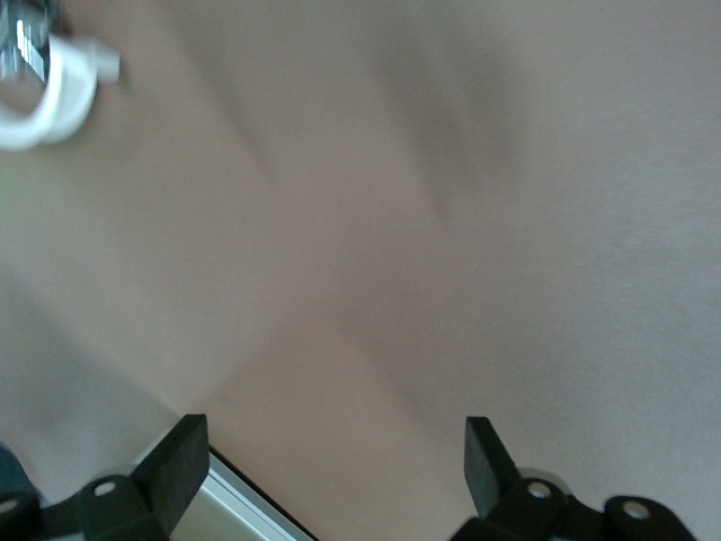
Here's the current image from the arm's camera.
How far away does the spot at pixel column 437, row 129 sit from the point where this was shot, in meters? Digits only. 0.209
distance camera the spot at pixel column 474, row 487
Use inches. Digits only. 5.4
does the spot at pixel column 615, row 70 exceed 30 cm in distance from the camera no
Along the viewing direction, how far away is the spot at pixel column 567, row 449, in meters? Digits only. 0.274
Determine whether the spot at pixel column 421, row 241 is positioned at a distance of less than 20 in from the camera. yes
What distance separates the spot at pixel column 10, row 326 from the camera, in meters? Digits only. 0.456
